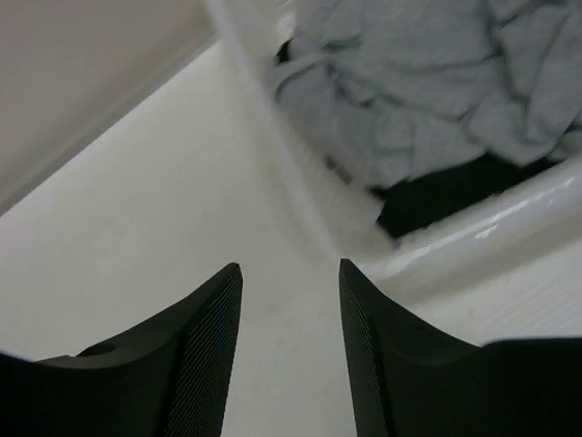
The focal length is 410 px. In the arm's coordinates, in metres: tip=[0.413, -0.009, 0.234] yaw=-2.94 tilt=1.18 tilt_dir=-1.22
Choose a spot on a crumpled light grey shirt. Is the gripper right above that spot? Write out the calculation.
Crumpled light grey shirt: pixel (435, 59)
Going straight down, the gripper lands at: (385, 305)
Offset right in the image ≈ 0.062 m
Offset up in the image ≈ 0.195 m
Image right, in the arm's axes = (cos(yaw), sin(yaw)) = (cos(-2.94), sin(-2.94)) = (-0.980, -0.200)
Image up, in the arm's axes = (-sin(yaw), cos(yaw)) = (0.200, -0.980)
Move = offset right × image right + offset up × image up = 0.062 × (-0.980, -0.200) + 0.195 × (0.200, -0.980) = (-0.022, -0.203) m
New position = tip + move = (0.413, -0.009) + (-0.022, -0.203) = (0.391, -0.212) m
Length of the move = √((-0.022)² + (-0.203)²) = 0.204 m
Lined up (within 0.02 m)? 0.204 ≥ 0.02, so no
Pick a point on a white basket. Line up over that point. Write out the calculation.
White basket: pixel (519, 214)
Going straight down, the gripper lands at: (385, 305)
Offset right in the image ≈ 0.096 m
Offset up in the image ≈ 0.042 m
Image right, in the arm's axes = (cos(yaw), sin(yaw)) = (cos(-2.94), sin(-2.94)) = (-0.980, -0.200)
Image up, in the arm's axes = (-sin(yaw), cos(yaw)) = (0.200, -0.980)
Move = offset right × image right + offset up × image up = 0.096 × (-0.980, -0.200) + 0.042 × (0.200, -0.980) = (-0.086, -0.060) m
New position = tip + move = (0.413, -0.009) + (-0.086, -0.060) = (0.327, -0.069) m
Length of the move = √((-0.086)² + (-0.060)²) = 0.105 m
Lined up to begin with (within 0.02 m)? 0.105 ≥ 0.02, so no
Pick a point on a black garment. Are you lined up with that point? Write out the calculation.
Black garment: pixel (456, 192)
Going straight down, the gripper lands at: (385, 305)
Offset right in the image ≈ 0.066 m
Offset up in the image ≈ 0.080 m
Image right, in the arm's axes = (cos(yaw), sin(yaw)) = (cos(-2.94), sin(-2.94)) = (-0.980, -0.200)
Image up, in the arm's axes = (-sin(yaw), cos(yaw)) = (0.200, -0.980)
Move = offset right × image right + offset up × image up = 0.066 × (-0.980, -0.200) + 0.080 × (0.200, -0.980) = (-0.049, -0.092) m
New position = tip + move = (0.413, -0.009) + (-0.049, -0.092) = (0.364, -0.101) m
Length of the move = √((-0.049)² + (-0.092)²) = 0.104 m
Lined up (within 0.02 m)? 0.104 ≥ 0.02, so no
